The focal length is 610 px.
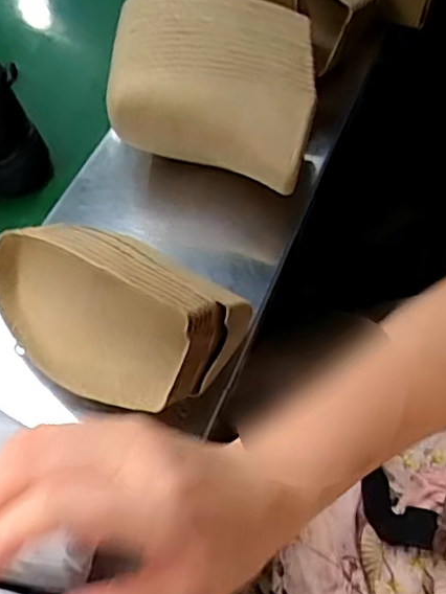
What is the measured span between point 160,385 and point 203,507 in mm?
232

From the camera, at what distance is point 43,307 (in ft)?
1.56

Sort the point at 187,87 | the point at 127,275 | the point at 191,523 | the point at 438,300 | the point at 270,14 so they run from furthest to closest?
the point at 270,14 > the point at 187,87 > the point at 127,275 > the point at 438,300 > the point at 191,523

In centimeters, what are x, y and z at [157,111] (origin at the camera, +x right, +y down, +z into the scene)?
(-5.8, -16.4, 55.2)

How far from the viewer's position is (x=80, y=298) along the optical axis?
1.510 ft

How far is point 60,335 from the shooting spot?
0.47 meters

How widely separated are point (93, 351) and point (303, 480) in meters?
0.21

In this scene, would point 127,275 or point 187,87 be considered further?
point 187,87

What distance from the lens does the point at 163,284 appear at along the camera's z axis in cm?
44.3

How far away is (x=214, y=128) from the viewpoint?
0.56 metres

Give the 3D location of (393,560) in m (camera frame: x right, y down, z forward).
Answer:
(0.143, 0.221, 0.504)

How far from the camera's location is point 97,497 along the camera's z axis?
0.21 meters

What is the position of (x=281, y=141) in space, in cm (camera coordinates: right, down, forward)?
(5.2, -13.9, 55.7)

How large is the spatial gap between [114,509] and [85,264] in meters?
0.26

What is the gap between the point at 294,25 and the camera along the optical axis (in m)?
0.62

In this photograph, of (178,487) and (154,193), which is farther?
(154,193)

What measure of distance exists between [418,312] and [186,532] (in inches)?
7.77

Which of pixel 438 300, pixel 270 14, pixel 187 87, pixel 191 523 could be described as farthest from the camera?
pixel 270 14

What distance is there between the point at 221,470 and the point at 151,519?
0.05m

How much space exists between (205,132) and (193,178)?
9.8 centimetres

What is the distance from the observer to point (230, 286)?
561 mm

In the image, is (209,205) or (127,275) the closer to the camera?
(127,275)

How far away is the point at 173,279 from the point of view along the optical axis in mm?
456
